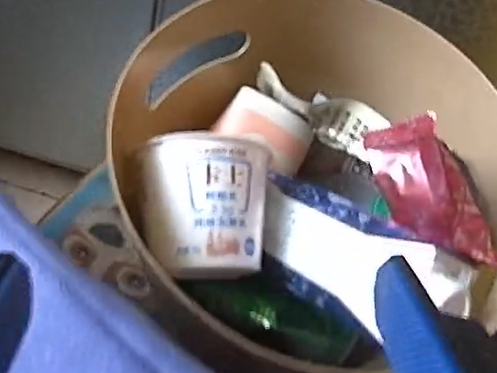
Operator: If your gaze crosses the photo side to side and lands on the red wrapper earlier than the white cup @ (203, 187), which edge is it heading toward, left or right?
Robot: Left.
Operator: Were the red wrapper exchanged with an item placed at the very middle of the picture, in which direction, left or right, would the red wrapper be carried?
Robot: Left.
